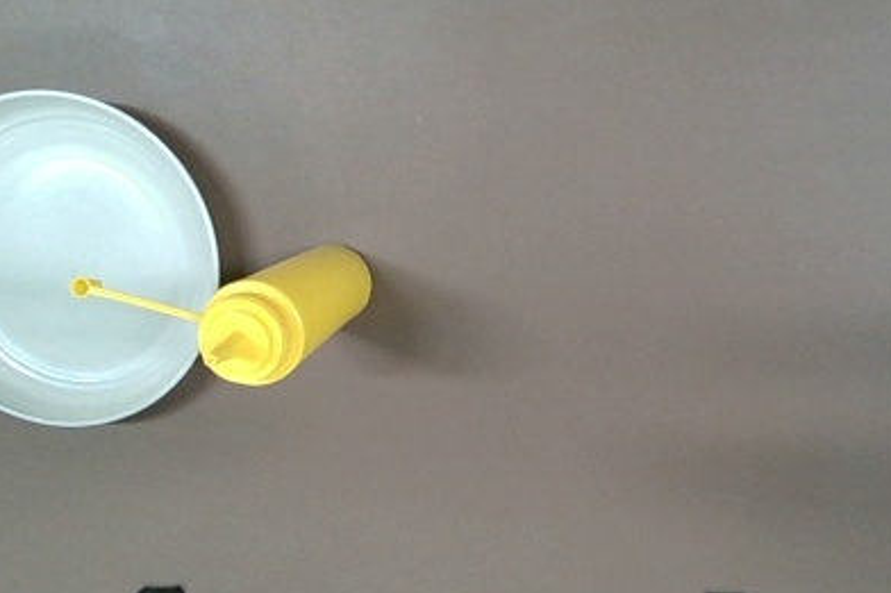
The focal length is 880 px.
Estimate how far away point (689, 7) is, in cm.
48.3
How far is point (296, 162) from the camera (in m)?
0.514
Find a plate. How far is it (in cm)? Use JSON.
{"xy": [37, 191], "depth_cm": 52.3}
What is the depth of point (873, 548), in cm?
52.7
